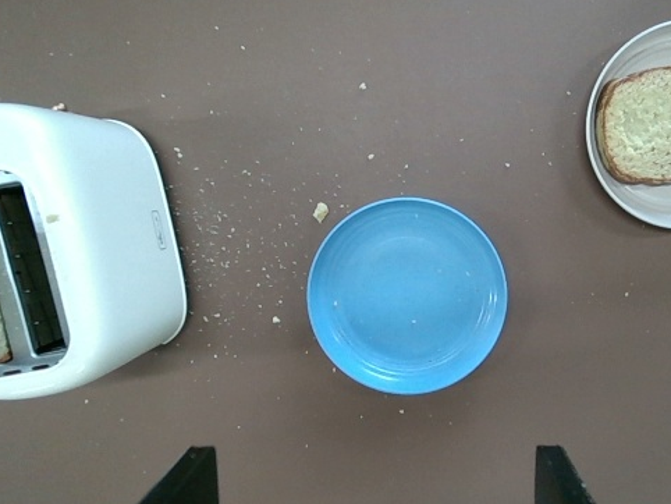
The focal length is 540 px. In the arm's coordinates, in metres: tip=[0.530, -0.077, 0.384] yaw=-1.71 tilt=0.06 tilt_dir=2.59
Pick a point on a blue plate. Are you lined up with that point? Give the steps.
Blue plate: at (405, 295)
Going straight down, the gripper lands at: (411, 260)
Gap right in the picture: about -0.006 m
Gap up in the picture: about -0.035 m
Picture right, in the arm's axes = (cos(yaw), sin(yaw)) = (cos(-1.71), sin(-1.71)) = (-0.139, -0.990)
Picture up, in the arm's axes = (-sin(yaw), cos(yaw)) = (0.990, -0.139)
Move = gap right * picture right + gap up * picture up = -0.006 * (-0.139, -0.990) + (-0.035) * (0.990, -0.139) = (-0.034, 0.011) m
Goal = tip + move = (0.530, -0.077) + (-0.034, 0.011) = (0.496, -0.066) m
Length of the move = sqrt((-0.034)^2 + 0.011^2) = 0.036 m
Lined up (within 0.02 m)? 0.036 >= 0.02, so no
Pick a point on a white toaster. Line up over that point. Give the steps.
White toaster: at (63, 188)
Going straight down, the gripper lands at: (411, 260)
Gap right in the picture: about -0.248 m
Gap up in the picture: about 0.083 m
Picture right, in the arm's axes = (cos(yaw), sin(yaw)) = (cos(-1.71), sin(-1.71)) = (-0.139, -0.990)
Picture up, in the arm's axes = (-sin(yaw), cos(yaw)) = (0.990, -0.139)
Move = gap right * picture right + gap up * picture up = -0.248 * (-0.139, -0.990) + 0.083 * (0.990, -0.139) = (0.117, 0.234) m
Goal = tip + move = (0.530, -0.077) + (0.117, 0.234) = (0.647, 0.157) m
Length of the move = sqrt(0.117^2 + 0.234^2) = 0.262 m
Lined up before the move (within 0.02 m)? 0.262 >= 0.02, so no
